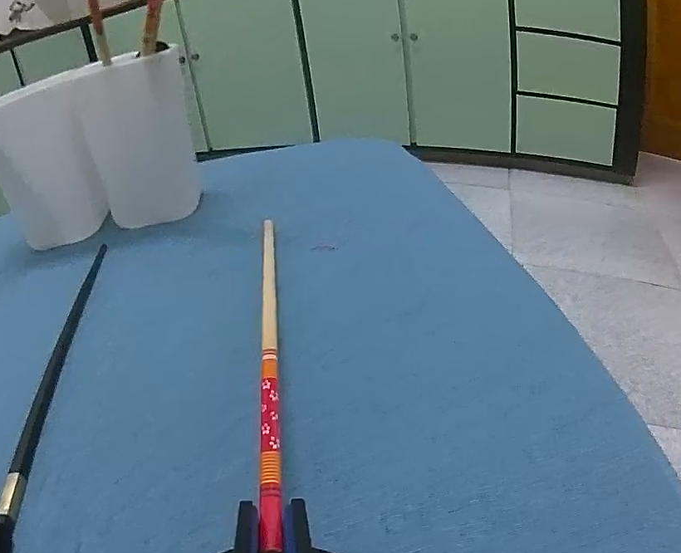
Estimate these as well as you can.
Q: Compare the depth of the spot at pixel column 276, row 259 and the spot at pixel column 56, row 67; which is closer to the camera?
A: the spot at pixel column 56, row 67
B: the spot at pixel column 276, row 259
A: B
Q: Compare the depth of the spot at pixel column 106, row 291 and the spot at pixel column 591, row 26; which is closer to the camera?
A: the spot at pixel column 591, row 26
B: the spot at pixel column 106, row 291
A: B
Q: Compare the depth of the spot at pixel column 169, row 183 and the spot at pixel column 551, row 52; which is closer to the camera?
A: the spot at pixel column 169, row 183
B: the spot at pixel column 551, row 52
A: A
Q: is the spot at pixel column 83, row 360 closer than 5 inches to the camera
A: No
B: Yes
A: A
